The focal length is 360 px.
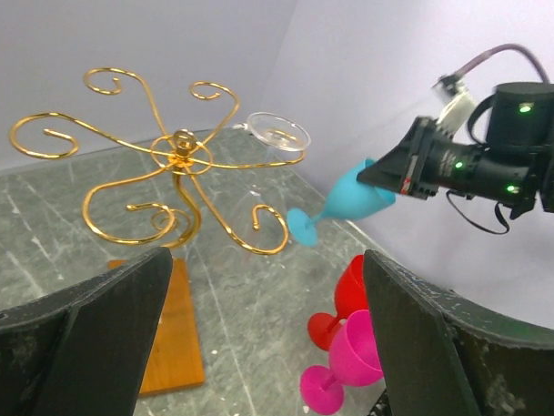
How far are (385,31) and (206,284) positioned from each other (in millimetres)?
633

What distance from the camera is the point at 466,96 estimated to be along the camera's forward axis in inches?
16.84

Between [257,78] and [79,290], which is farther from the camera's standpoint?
[257,78]

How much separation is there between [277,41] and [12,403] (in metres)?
0.970

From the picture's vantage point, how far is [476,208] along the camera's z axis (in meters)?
0.738

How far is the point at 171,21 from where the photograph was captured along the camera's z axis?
691 mm

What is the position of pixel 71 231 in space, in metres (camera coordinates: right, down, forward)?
(-0.347, 0.040, 0.599)

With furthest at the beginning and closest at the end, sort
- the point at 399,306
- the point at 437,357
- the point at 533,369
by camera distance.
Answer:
1. the point at 399,306
2. the point at 437,357
3. the point at 533,369

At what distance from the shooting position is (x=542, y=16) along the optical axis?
0.589 meters

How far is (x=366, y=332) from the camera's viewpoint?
49.5 cm

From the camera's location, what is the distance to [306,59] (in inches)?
35.51

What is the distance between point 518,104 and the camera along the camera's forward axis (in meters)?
0.336

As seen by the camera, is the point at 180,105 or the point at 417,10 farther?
the point at 180,105

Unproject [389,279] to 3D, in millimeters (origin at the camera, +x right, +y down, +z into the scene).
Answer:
(37, 24, 117)

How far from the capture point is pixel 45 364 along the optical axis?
0.074 m

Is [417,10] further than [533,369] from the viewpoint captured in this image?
Yes

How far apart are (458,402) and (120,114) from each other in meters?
0.813

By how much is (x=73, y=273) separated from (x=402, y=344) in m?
0.568

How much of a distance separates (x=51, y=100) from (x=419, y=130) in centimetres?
62.2

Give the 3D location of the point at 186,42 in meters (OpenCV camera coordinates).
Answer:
(-0.189, -0.345, 0.744)

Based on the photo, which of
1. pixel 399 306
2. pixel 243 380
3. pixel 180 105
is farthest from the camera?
pixel 180 105

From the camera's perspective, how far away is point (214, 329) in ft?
1.838
